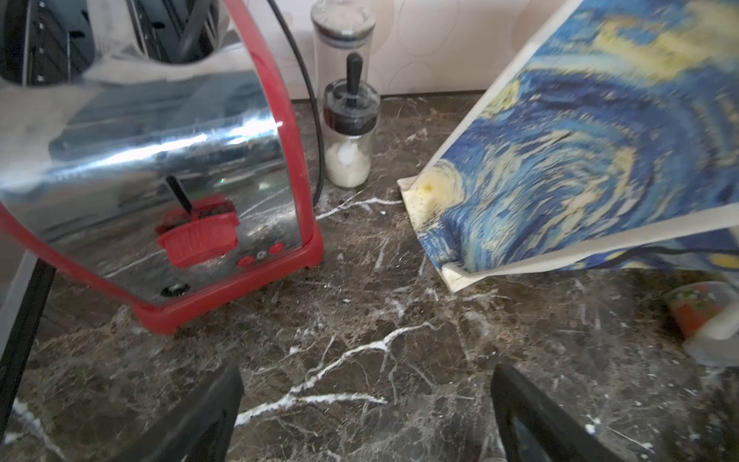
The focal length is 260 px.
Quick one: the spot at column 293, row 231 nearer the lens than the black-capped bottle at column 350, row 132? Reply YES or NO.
YES

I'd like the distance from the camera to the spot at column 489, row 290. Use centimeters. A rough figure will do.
31 centimeters

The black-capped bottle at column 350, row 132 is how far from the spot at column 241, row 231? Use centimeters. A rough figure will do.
15 centimeters

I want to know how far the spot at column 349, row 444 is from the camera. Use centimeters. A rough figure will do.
23 centimeters

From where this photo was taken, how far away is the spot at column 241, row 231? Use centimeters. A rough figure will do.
20 centimeters

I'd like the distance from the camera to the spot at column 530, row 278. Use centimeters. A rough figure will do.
32 centimeters

